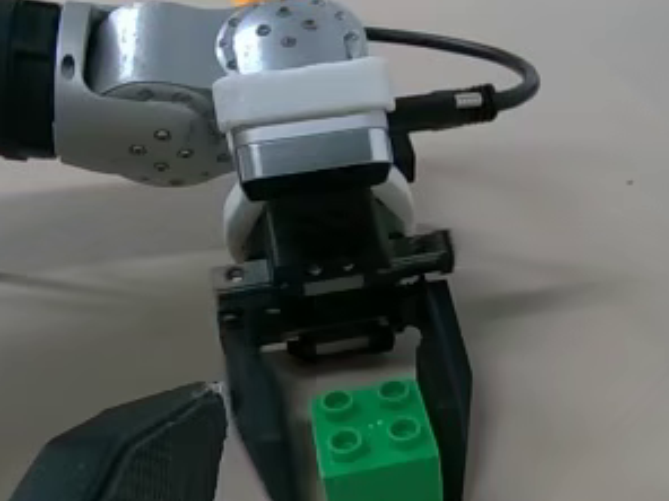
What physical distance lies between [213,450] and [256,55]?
21.2cm

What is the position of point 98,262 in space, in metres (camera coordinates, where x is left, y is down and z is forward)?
(0.104, 0.006, 0.407)

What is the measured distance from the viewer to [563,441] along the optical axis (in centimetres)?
28.8

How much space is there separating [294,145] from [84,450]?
0.203 meters

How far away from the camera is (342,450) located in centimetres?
23.7

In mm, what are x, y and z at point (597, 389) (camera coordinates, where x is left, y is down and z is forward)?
(-93, 50, 306)

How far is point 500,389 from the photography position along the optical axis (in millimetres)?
316

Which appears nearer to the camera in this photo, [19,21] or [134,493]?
[134,493]

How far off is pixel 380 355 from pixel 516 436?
2.44 inches

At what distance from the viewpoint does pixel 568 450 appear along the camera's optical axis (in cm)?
28.5

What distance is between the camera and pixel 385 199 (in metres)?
0.299

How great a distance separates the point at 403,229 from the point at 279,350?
72 mm

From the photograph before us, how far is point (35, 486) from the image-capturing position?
7.2 cm

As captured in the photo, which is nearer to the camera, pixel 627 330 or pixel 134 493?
pixel 134 493

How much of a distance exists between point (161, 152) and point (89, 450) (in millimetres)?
258

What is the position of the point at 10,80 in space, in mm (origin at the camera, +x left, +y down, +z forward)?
(108, -57, 316)

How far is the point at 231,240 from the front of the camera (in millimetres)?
308

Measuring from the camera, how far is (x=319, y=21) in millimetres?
301

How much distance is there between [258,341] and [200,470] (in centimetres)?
20.5

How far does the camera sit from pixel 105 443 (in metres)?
0.076
